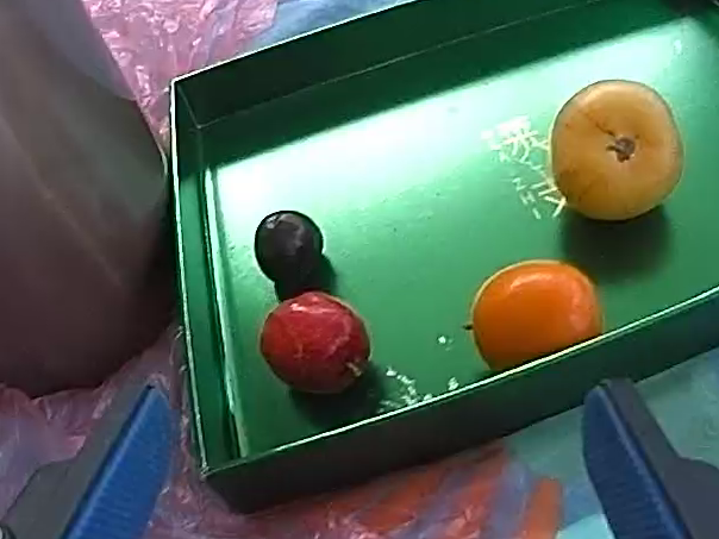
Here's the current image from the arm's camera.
1. width of the red fruit located at 314,343? (in mm) No need to be exact.
Around 36 millimeters.
2. For my depth test, please say which of the green tray located at 400,127 and the yellow round fruit located at 612,138 is the farther object.
The green tray.
